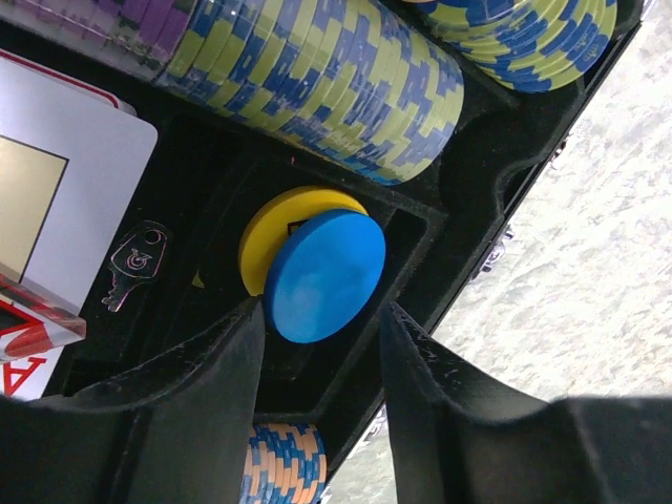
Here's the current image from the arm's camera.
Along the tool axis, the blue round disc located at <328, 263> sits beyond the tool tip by 1.0 cm.
